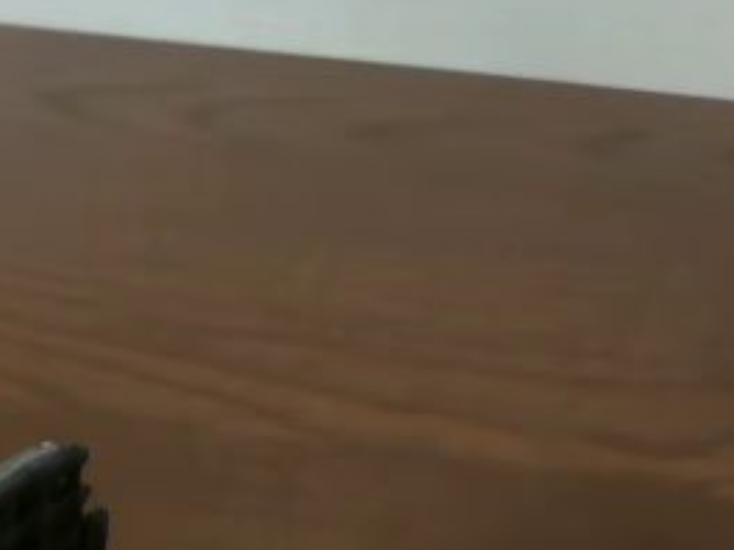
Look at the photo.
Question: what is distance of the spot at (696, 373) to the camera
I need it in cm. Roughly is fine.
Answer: 35 cm

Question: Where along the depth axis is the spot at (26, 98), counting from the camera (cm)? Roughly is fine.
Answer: 58 cm

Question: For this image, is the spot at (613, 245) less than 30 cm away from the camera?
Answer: no

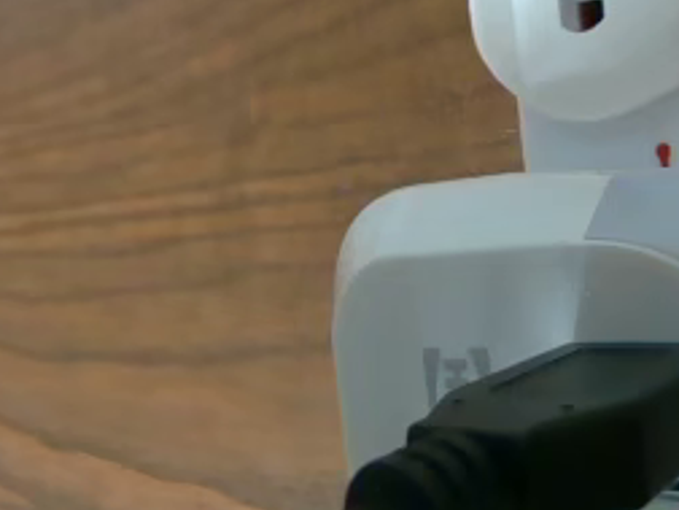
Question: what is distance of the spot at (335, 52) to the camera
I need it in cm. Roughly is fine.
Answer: 17 cm

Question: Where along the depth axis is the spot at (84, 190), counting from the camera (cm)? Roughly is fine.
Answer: 24 cm

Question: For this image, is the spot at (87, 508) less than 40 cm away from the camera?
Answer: yes

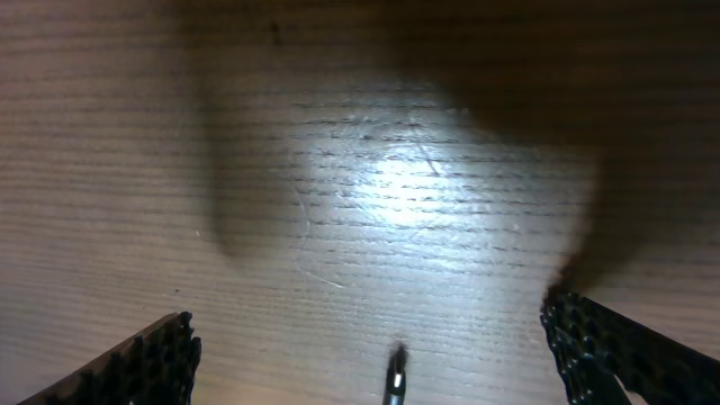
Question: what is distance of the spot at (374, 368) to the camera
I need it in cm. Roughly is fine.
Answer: 12 cm

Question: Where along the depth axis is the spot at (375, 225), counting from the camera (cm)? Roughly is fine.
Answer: 9 cm

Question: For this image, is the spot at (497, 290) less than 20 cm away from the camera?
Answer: yes

